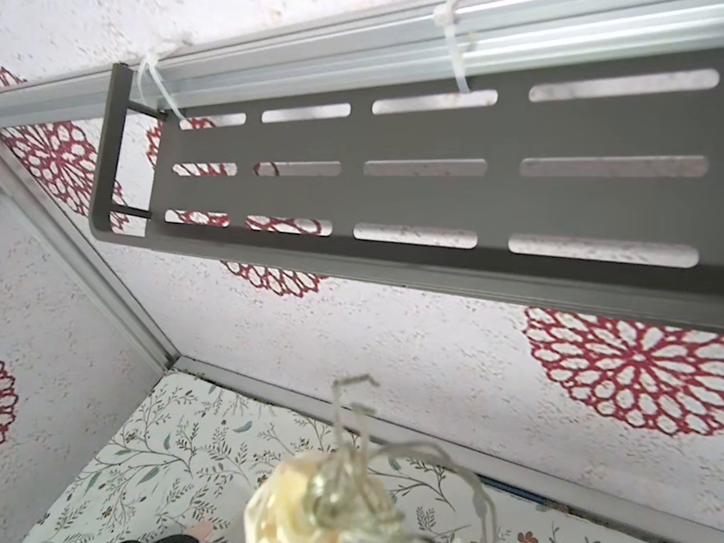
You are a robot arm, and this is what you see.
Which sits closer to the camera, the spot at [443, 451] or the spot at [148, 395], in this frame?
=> Of the spot at [443, 451] and the spot at [148, 395], the camera is closer to the spot at [443, 451].
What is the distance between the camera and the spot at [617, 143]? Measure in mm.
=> Seen from the camera, the spot at [617, 143] lies at a depth of 209 millimetres.
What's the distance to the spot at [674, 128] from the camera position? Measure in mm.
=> The depth at the spot at [674, 128] is 197 millimetres.
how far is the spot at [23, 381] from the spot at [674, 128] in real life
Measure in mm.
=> distance from the spot at [674, 128] to the spot at [23, 381] is roughly 853 millimetres
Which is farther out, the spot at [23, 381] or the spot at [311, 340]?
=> Of the spot at [23, 381] and the spot at [311, 340], the more distant from the viewpoint is the spot at [23, 381].
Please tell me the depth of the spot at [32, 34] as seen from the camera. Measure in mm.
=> The depth of the spot at [32, 34] is 501 millimetres.
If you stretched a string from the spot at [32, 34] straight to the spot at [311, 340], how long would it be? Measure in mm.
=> As the crow flies, the spot at [32, 34] to the spot at [311, 340] is 386 millimetres.
